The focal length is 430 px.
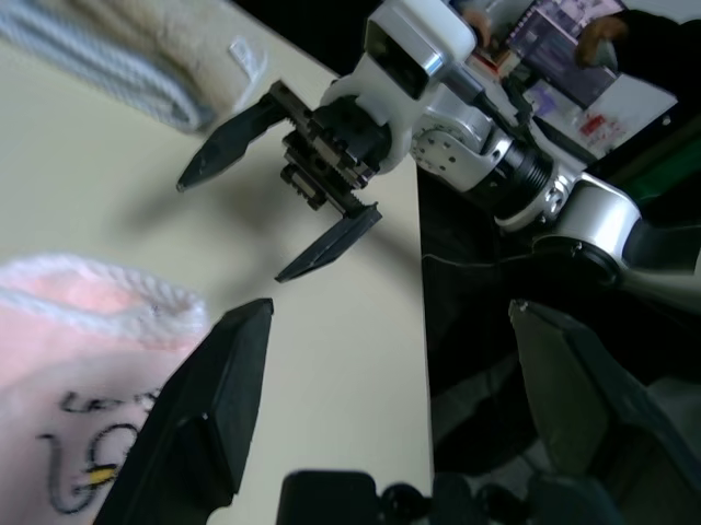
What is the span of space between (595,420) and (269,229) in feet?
0.98

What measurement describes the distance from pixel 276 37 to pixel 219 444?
629 millimetres

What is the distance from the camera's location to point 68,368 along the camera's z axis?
195 millimetres

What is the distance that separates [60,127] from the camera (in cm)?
29.8

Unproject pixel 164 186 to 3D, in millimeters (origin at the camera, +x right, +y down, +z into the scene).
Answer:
(-136, -61, 317)

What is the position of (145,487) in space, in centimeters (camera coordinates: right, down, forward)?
(-3.0, 3.2, 6.3)

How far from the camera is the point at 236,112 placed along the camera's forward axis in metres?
0.35

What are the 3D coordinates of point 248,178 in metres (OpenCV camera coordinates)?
(-0.088, -0.078, 0.374)

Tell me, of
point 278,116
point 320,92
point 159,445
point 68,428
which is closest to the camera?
point 159,445

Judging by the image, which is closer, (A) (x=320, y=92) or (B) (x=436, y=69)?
(B) (x=436, y=69)

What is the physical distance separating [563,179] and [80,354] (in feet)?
1.03

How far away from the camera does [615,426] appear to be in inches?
2.86

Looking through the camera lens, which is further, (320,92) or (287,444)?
(320,92)

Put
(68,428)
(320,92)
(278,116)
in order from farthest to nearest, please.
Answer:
1. (320,92)
2. (278,116)
3. (68,428)

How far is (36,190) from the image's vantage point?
258 millimetres

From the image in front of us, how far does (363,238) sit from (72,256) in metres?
0.24

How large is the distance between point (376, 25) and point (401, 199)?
0.30 m

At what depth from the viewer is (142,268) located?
26.4 centimetres

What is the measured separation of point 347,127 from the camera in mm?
251

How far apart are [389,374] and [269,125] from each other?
19.5cm

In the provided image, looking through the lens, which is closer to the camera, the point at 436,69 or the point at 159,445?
the point at 159,445

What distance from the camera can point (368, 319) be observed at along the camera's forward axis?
349 millimetres

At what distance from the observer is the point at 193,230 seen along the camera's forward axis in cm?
30.6
